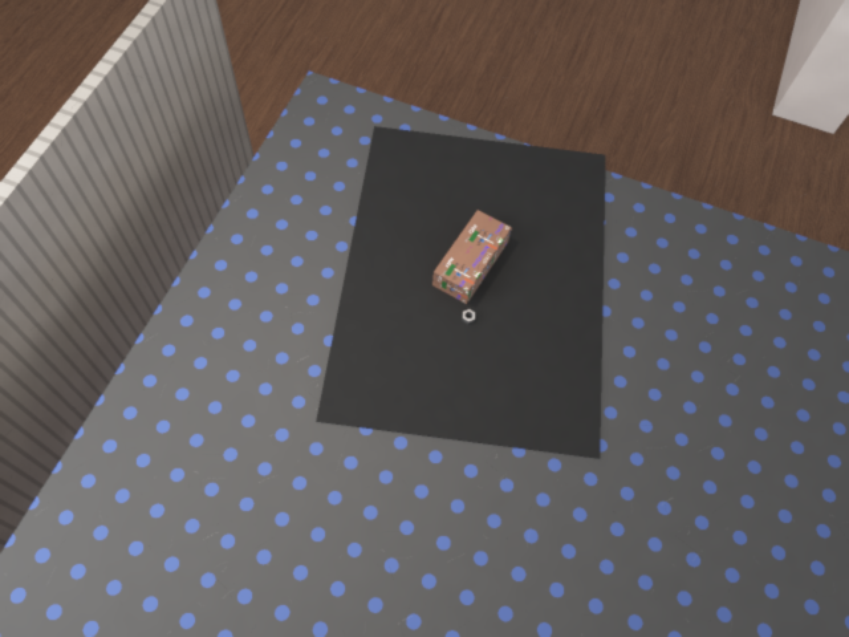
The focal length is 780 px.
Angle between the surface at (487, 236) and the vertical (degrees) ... 90 degrees
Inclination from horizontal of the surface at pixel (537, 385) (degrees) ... 0 degrees
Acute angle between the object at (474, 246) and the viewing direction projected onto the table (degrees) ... 27 degrees
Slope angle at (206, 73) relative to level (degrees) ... 90 degrees
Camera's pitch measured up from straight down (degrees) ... 27 degrees
